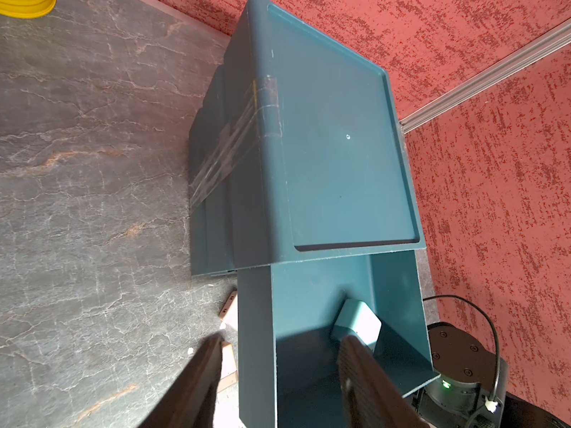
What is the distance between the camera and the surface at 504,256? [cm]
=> 60.6
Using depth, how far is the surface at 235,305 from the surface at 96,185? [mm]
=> 225
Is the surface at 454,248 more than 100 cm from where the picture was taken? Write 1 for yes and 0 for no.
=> 0
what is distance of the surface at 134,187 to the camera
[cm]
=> 31.3
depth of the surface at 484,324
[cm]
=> 63.0
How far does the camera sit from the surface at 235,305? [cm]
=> 32.8
